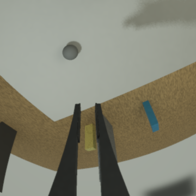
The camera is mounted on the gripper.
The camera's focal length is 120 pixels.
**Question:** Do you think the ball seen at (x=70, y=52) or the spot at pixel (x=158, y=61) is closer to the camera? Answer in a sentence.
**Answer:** The ball seen at (x=70, y=52) is closest.

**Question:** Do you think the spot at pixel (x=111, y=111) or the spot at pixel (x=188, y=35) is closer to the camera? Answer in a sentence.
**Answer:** The spot at pixel (x=188, y=35) is closest.

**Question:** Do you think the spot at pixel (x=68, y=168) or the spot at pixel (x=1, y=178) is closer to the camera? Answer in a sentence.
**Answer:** The spot at pixel (x=68, y=168) is closest.

